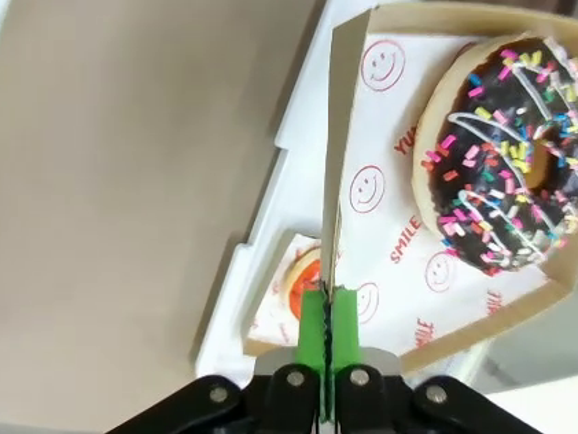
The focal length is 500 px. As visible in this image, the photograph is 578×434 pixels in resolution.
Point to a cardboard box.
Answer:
(357, 243)

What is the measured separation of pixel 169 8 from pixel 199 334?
0.322m

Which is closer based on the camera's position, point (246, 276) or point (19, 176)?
point (19, 176)

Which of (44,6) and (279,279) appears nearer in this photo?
(44,6)

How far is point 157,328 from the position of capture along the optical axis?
1.592ft

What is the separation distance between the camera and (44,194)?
1.264ft

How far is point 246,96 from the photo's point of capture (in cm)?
43.1

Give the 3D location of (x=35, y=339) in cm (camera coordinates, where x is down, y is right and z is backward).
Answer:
(12.2, -24.7, -43.1)

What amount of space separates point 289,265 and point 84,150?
228mm

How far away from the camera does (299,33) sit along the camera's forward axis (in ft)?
1.403

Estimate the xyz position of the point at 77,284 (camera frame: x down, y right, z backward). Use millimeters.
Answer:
(64, -195, -429)

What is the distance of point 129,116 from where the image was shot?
0.393 metres

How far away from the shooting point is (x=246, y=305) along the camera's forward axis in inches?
19.83

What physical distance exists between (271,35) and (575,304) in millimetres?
3262

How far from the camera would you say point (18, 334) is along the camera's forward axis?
421 millimetres

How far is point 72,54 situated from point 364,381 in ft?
1.150

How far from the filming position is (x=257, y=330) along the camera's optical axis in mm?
529

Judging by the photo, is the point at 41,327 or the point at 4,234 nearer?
the point at 4,234
